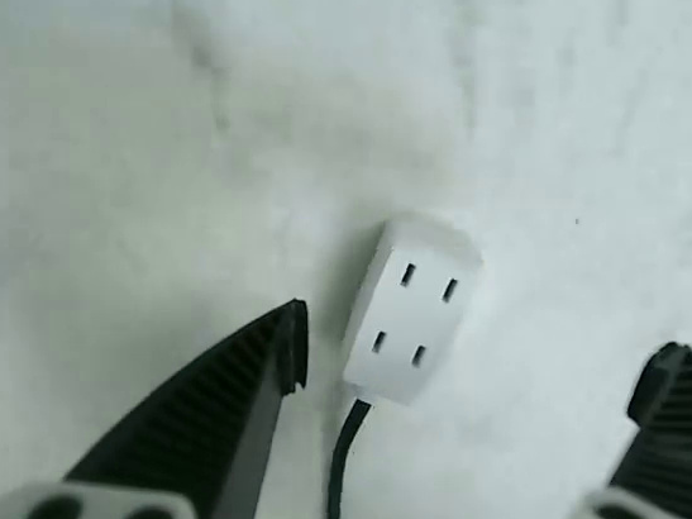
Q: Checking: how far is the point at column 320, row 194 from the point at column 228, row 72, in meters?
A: Roughly 0.040m
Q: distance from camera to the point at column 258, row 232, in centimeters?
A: Roughly 16.3cm
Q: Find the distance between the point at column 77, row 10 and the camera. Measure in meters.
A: Roughly 0.140m
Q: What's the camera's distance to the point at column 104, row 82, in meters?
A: Roughly 0.147m
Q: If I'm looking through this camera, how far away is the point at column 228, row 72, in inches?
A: Roughly 5.7in
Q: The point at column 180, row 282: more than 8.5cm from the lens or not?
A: Yes
